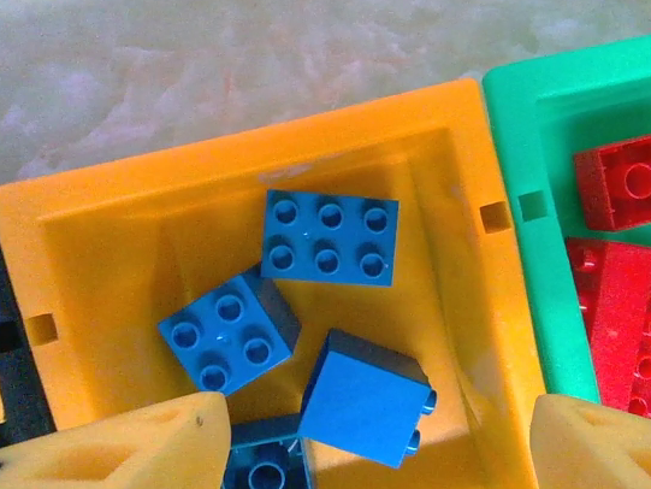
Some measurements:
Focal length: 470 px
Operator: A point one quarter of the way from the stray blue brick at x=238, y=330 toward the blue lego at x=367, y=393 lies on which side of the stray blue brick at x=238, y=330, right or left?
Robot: right
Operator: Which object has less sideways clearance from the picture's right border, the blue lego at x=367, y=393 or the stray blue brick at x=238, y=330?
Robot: the blue lego
